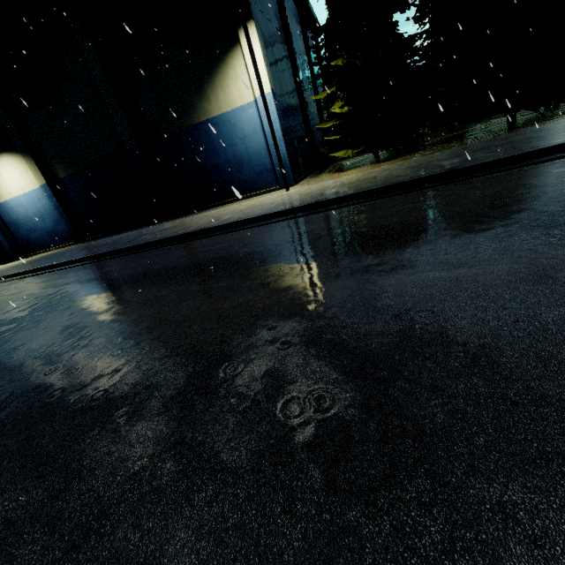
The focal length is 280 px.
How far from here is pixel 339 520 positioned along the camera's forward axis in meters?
1.50

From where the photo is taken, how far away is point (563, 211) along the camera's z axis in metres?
4.11

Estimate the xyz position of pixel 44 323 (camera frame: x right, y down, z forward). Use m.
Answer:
(-5.27, 0.91, 6.26)

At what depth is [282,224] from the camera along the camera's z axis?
8719 millimetres

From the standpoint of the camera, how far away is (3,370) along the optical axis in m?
4.54

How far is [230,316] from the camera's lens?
404 centimetres

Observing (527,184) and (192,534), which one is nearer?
(192,534)

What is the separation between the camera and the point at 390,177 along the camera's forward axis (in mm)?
9375

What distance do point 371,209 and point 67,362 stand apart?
7042mm

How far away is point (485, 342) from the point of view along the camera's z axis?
91.5 inches

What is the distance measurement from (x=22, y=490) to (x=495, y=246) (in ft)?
18.2

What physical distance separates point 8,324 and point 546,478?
9.91 m

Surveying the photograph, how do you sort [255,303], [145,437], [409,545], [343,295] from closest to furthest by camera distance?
1. [409,545]
2. [145,437]
3. [343,295]
4. [255,303]

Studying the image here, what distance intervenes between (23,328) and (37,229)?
1063 inches

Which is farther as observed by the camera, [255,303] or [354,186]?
[354,186]

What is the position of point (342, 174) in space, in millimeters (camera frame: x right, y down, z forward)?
(3402, -6083, 15891)

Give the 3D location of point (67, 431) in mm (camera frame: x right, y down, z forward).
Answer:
(-2106, 1457, 2768)

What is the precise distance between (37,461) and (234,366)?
1.87 m

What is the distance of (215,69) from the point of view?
650 inches

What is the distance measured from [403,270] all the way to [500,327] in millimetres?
1535

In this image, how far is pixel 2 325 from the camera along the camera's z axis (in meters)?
7.14

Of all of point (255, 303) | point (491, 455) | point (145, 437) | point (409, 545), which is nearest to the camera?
point (409, 545)

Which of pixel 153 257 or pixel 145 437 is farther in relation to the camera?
pixel 153 257
